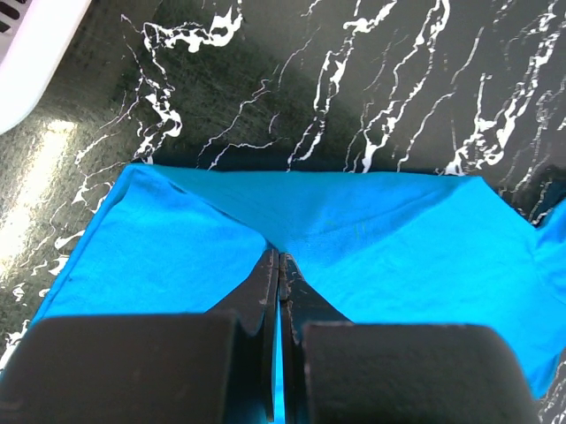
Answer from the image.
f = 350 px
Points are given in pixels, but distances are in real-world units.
* **straight-line distance pixel [365, 84] to pixel [250, 293]:** 234 millimetres
* **straight-line distance pixel [325, 45] to pixel [225, 307]:** 233 millimetres
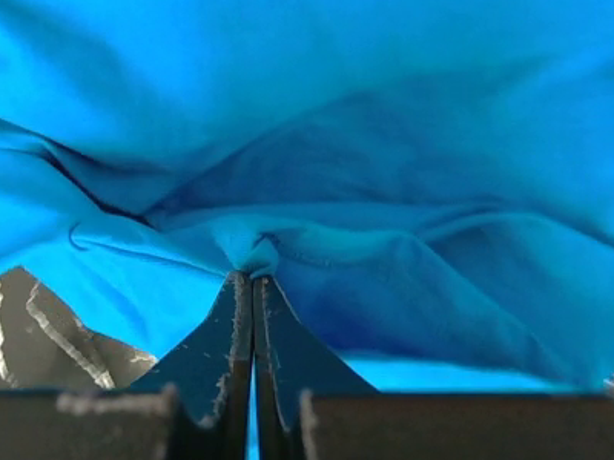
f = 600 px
* **straight-line distance pixel [352, 285] to pixel [77, 16]:** 135 millimetres
* **straight-line distance pixel [326, 181] to pixel [593, 313]:** 102 millimetres
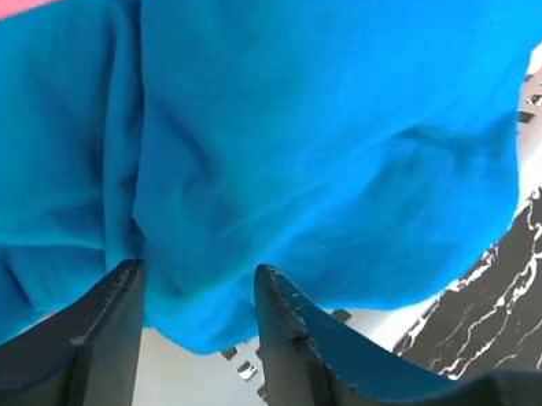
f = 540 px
* **straight-line distance pixel [434, 30] to pixel [21, 110]:** 104 millimetres
* **straight-line distance pixel [302, 78] to pixel [386, 225]:** 87 millimetres
